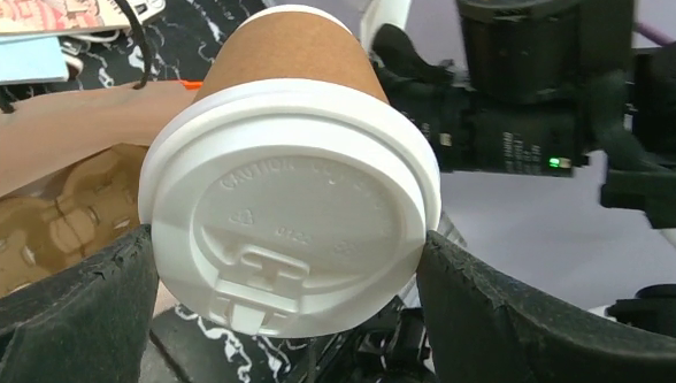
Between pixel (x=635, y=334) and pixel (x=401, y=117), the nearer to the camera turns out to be pixel (x=635, y=334).
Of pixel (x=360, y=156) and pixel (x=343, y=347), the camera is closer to pixel (x=360, y=156).
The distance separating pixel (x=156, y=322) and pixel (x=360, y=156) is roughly 479 mm.
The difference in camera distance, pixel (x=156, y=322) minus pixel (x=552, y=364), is 455 mm.
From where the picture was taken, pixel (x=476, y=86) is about 259 mm away.
